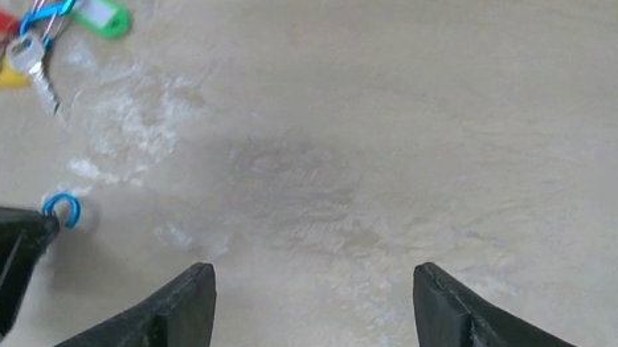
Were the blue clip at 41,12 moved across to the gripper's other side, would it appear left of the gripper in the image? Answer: no
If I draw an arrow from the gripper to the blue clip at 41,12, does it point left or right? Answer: left
